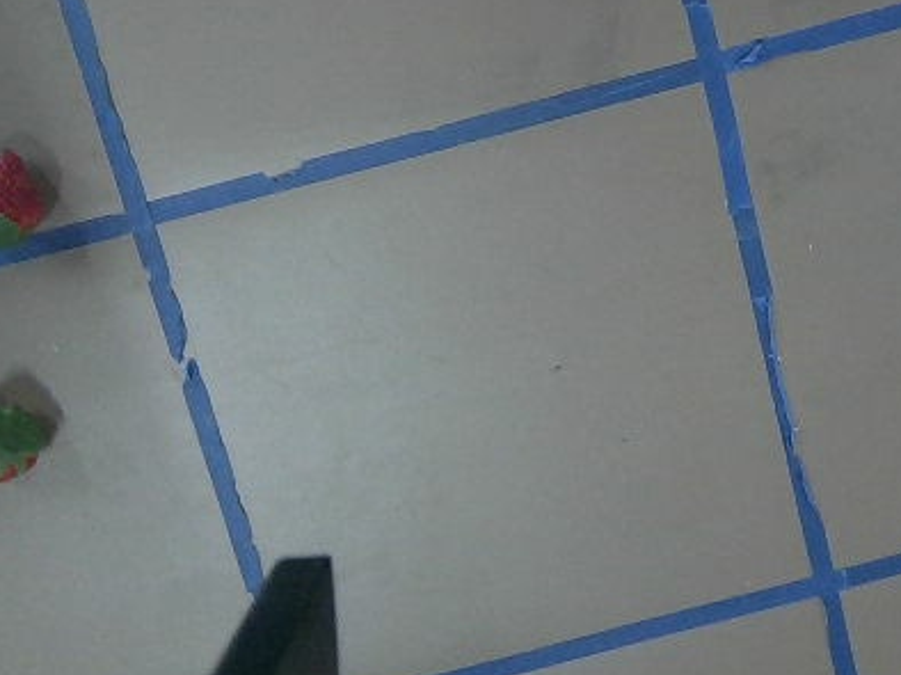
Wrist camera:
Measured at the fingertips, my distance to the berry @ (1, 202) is 343 millimeters.
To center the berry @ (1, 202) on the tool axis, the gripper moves 234 millimeters to the left and 28 millimeters up.
